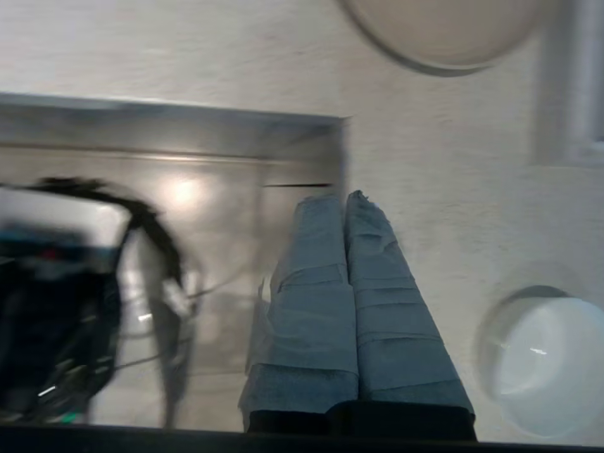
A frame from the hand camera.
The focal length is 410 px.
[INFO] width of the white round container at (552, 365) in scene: 12.1 centimeters
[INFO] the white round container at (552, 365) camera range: 37.9 centimeters
